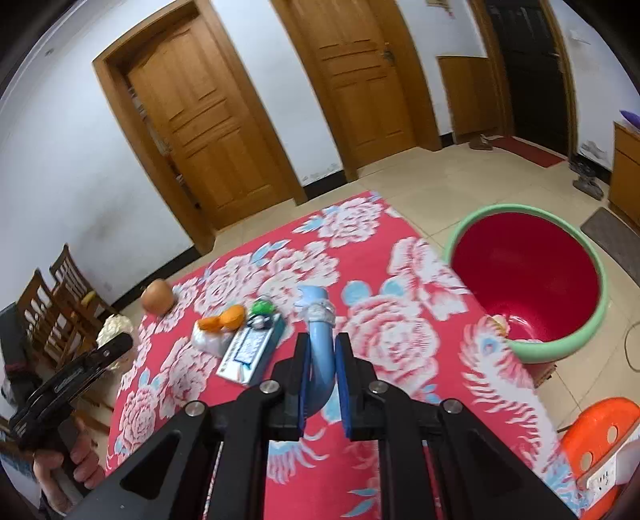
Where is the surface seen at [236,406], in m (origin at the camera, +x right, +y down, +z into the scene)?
(-0.025, 0.038, 0.064)

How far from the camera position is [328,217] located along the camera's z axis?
42.0cm

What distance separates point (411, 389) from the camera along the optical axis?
0.18 m

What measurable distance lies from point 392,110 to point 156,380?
2381 millimetres

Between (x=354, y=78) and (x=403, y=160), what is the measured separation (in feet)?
2.74

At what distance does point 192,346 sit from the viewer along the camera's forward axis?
310 millimetres

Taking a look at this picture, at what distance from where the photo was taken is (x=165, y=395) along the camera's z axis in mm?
257

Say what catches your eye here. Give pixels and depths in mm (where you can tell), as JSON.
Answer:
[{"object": "flattened light-blue tube", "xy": [318, 344], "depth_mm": 113}, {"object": "small scrap", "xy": [498, 320]}, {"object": "doors", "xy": [208, 120], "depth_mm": 1481}]

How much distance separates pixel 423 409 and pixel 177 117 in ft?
7.30

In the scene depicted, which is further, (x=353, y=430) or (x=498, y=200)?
(x=498, y=200)

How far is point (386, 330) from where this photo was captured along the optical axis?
0.23m

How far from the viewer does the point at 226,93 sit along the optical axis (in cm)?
135.4

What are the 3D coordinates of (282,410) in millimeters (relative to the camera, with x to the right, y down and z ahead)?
(-12, 41, 68)

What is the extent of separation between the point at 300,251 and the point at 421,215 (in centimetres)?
108.7

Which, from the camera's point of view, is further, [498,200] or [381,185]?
[381,185]

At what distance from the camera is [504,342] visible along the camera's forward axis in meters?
0.17

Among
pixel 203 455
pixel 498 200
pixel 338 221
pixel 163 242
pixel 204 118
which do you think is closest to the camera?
pixel 203 455

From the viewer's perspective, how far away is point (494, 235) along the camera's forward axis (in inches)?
12.34
